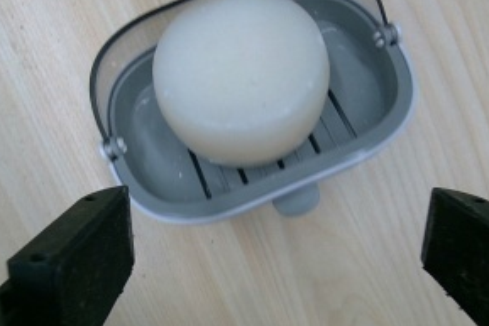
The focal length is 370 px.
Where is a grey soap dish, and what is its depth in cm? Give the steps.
Pixel: (186, 190)
Edge pixels: (93, 111), (414, 86)
Span in the image = √((414 − 93)² + (111 − 86)²) = 322 px
True span ≈ 16.2 cm
Depth = focal length × true span ÷ span in the image = 370 × 16.2 ÷ 322 = 18.6 cm
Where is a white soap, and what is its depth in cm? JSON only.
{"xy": [241, 66], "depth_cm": 15.0}
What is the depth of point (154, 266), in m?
0.205
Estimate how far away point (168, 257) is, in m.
0.205
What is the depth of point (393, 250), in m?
0.215
